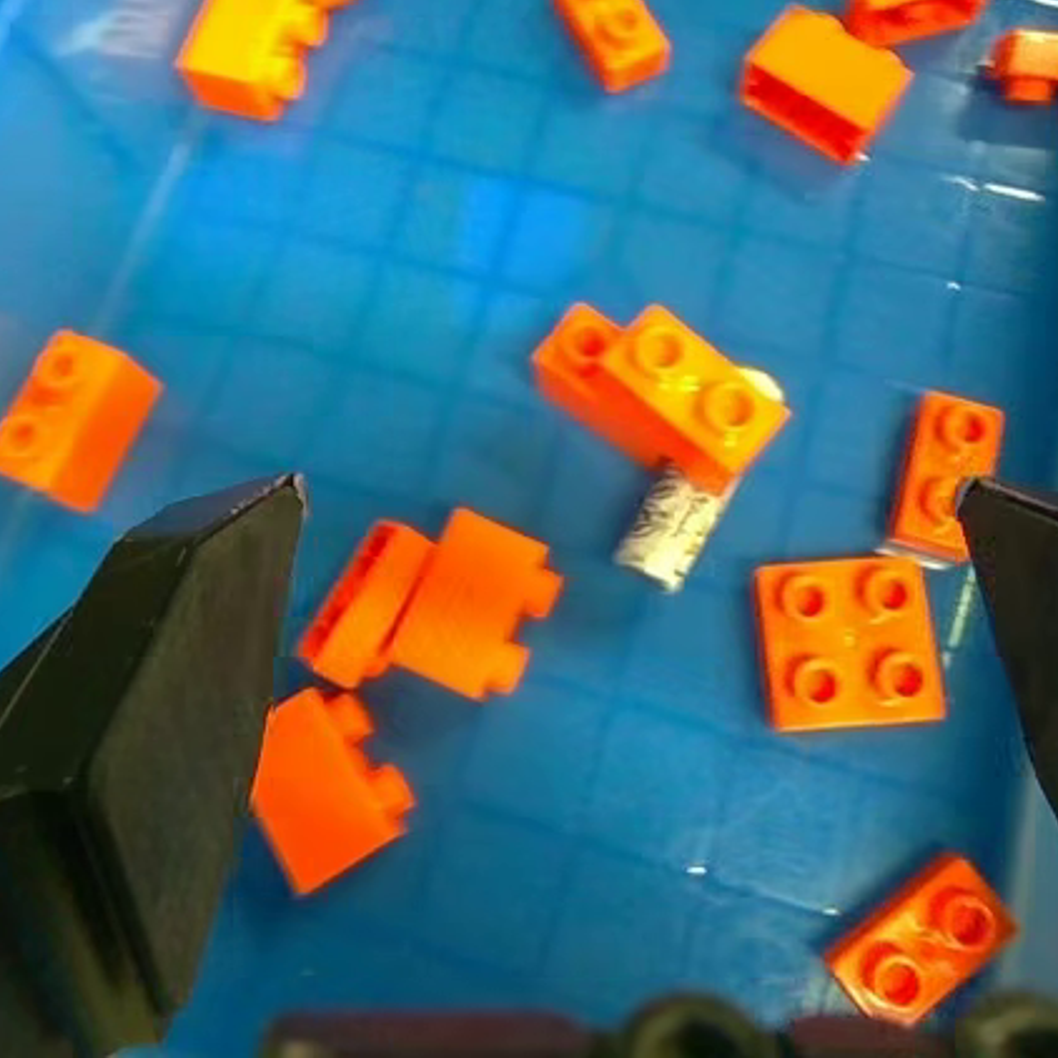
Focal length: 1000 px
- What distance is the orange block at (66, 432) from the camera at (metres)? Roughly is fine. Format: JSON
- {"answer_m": 0.19}
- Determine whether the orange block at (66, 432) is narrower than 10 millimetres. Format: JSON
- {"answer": false}
